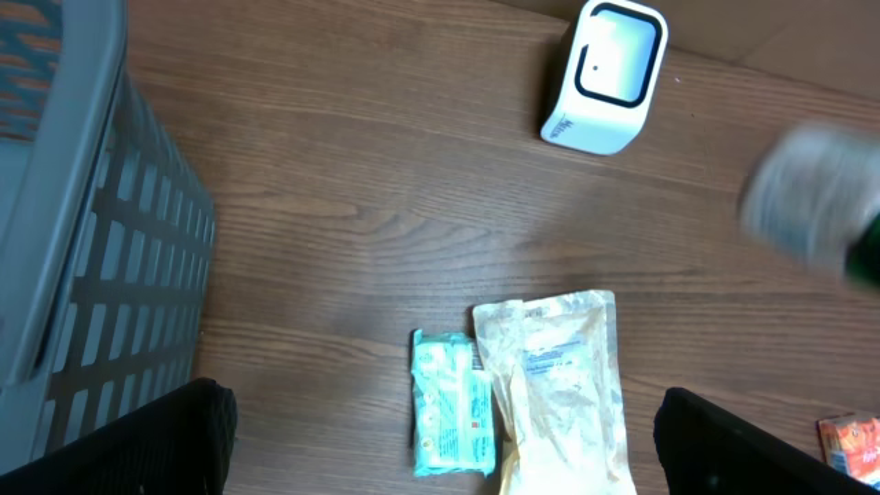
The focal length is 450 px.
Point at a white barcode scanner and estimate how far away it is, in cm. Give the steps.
Location: (615, 39)
Opposite edges: (560, 64), (653, 89)
Size in pixels = √((653 − 560)² + (89 − 64)²) = 96 px
Real size ≈ 9.0 cm
Depth = focal length × real size / size in pixels = 450 × 9.0 / 96 = 42.2 cm
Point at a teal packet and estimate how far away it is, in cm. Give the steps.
Location: (450, 378)
Opposite edges: (414, 403), (490, 401)
Size in pixels = √((490 − 414)² + (403 − 401)²) = 76 px
Real size ≈ 6.8 cm
Depth = focal length × real size / size in pixels = 450 × 6.8 / 76 = 40.3 cm
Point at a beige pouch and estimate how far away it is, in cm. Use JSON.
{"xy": [547, 337], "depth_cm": 42.2}
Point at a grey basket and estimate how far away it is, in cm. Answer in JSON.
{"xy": [107, 206], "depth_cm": 18.3}
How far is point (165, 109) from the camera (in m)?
0.413
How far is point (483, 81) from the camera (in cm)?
47.2
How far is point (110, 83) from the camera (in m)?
0.142
